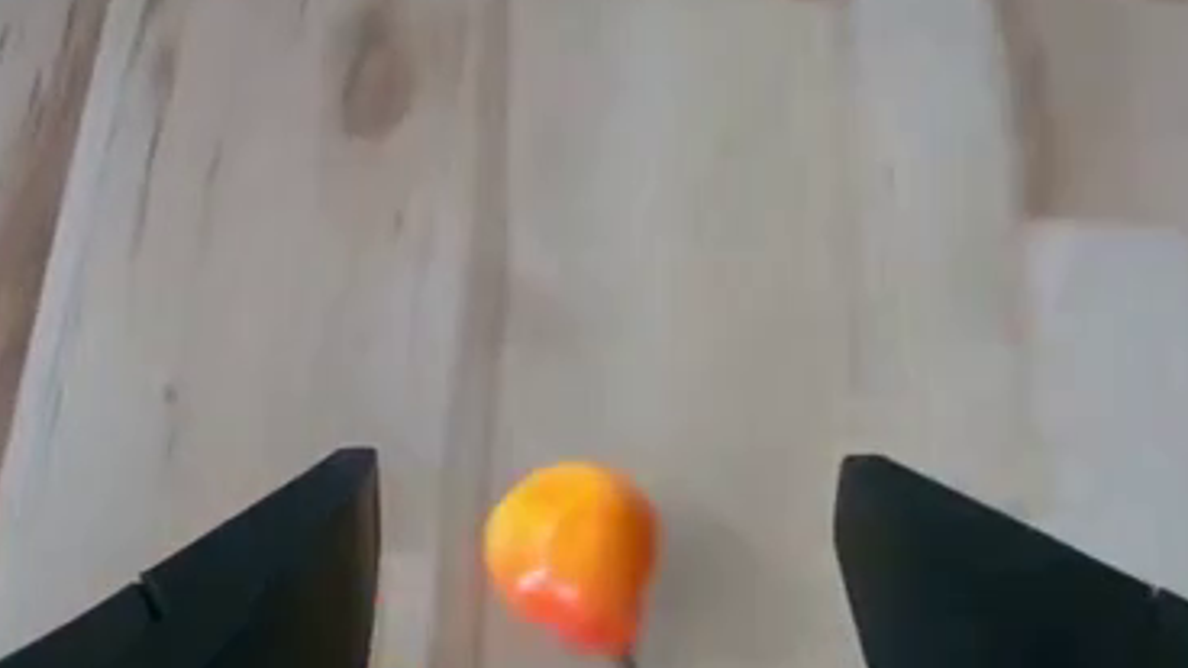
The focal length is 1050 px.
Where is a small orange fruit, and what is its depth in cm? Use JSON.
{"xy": [573, 553], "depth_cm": 18.6}
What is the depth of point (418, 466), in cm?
21.6
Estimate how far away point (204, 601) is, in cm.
7.1
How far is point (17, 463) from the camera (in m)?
0.21
